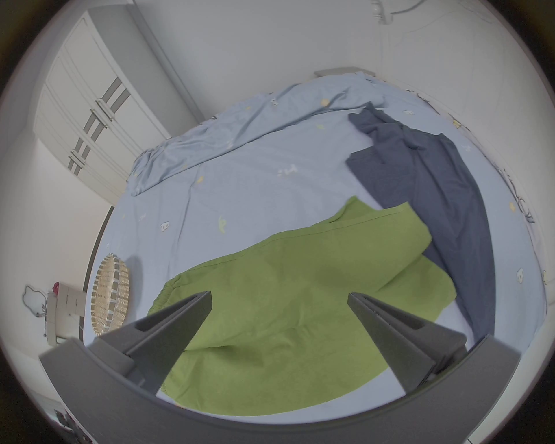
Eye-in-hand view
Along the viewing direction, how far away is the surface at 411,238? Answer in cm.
Approximately 17.6 cm.
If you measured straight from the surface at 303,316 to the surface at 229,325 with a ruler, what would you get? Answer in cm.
Approximately 9.8 cm.
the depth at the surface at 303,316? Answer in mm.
Approximately 168 mm.
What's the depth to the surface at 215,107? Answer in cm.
Approximately 115.7 cm.
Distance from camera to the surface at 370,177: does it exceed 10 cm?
Yes.
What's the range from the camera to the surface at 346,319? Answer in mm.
Approximately 173 mm.
